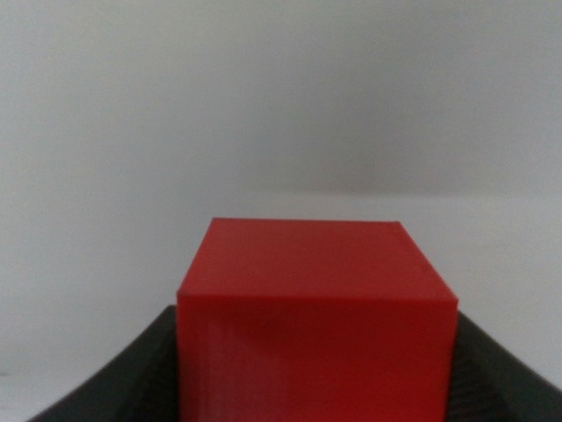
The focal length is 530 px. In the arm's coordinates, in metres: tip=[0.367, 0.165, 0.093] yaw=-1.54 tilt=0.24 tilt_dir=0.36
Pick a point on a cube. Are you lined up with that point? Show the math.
Cube: at (315, 317)
Going straight down, the gripper lands at: (307, 351)
Offset right in the picture ≈ 0.001 m
Offset up in the picture ≈ 0.012 m
Picture right, in the arm's axes = (cos(yaw), sin(yaw)) = (cos(-1.54), sin(-1.54)) = (0.031, -1.000)
Picture up, in the arm's axes = (-sin(yaw), cos(yaw)) = (1.000, 0.031)
Move = offset right * picture right + offset up * picture up = 0.001 * (0.031, -1.000) + 0.012 * (1.000, 0.031) = (0.012, -0.001) m
Target = tip + move = (0.367, 0.165) + (0.012, -0.001) = (0.379, 0.164) m
Length of the move = sqrt(0.012^2 + (-0.001)^2) = 0.012 m
Lined up (within 0.02 m)? 0.012 < 0.02, so yes
